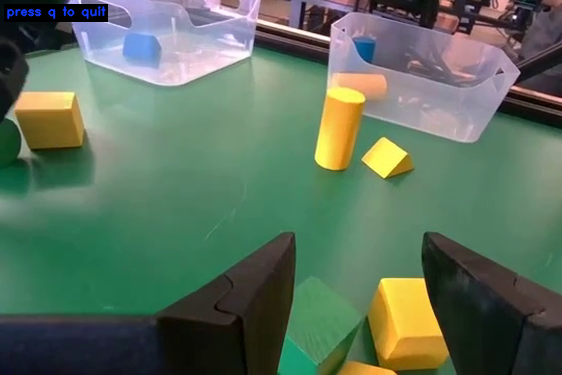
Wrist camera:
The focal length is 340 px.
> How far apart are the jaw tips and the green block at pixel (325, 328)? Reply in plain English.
Distance is 4.3 centimeters.
